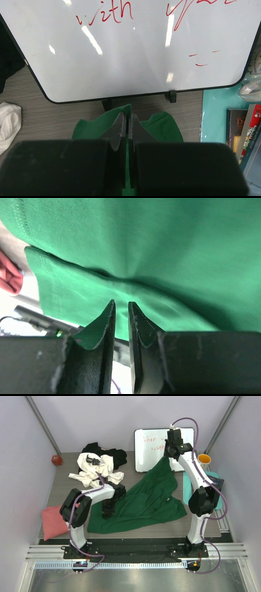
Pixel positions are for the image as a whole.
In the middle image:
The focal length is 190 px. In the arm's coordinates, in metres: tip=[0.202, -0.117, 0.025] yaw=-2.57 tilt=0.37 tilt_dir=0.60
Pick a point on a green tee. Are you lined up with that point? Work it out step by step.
Green tee: at (165, 226)
Where the gripper would land: (126, 295)
Gap right in the image ≈ 0.019 m
Gap up in the image ≈ 0.066 m
Image right, in the arm's axes = (cos(yaw), sin(yaw)) = (cos(-2.57), sin(-2.57)) = (-0.841, -0.541)
Image up, in the arm's axes = (-sin(yaw), cos(yaw)) = (0.541, -0.841)
Move = gap right × image right + gap up × image up = 0.019 × (-0.841, -0.541) + 0.066 × (0.541, -0.841) = (0.020, -0.066) m
Target = tip + move = (0.202, -0.117) + (0.020, -0.066) = (0.222, -0.183) m
Distance to move = √(0.020² + (-0.066)²) = 0.069 m
Lined up (within 0.02 m)? 0.069 ≥ 0.02, so no
